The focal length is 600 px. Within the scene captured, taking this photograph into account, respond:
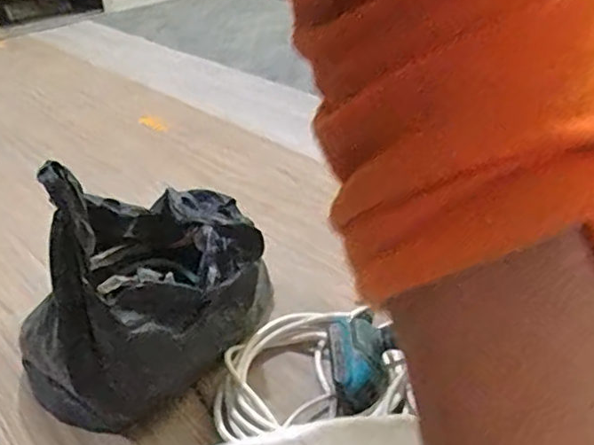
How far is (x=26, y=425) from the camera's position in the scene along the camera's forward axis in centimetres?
80.5

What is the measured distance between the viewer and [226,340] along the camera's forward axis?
0.85 metres

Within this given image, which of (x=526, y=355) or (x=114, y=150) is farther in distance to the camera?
(x=114, y=150)

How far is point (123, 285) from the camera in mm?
704

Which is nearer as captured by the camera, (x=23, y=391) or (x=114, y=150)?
(x=23, y=391)

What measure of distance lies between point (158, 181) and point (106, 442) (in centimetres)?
80.5

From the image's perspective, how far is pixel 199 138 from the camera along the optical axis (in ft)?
5.40

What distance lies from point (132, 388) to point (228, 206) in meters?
0.28

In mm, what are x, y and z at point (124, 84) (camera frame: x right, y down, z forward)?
(-575, -460, 1971)

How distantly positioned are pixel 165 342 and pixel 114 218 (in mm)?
242

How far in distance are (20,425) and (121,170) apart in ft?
2.66

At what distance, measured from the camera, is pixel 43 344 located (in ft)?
2.44

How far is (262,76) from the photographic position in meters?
1.91

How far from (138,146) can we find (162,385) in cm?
95.4

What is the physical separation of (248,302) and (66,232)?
0.967 feet

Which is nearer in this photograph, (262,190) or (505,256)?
(505,256)

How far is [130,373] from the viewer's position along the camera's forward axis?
0.71m

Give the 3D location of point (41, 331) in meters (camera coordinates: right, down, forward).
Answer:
(-0.324, 0.138, 0.747)

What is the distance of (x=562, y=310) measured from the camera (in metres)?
0.15

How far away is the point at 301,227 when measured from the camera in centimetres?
120.0

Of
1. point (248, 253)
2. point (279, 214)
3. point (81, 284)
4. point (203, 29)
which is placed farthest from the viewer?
point (203, 29)

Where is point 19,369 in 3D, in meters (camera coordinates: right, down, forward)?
(-0.425, 0.225, 0.901)

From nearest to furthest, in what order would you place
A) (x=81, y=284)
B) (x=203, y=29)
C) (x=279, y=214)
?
1. (x=81, y=284)
2. (x=279, y=214)
3. (x=203, y=29)
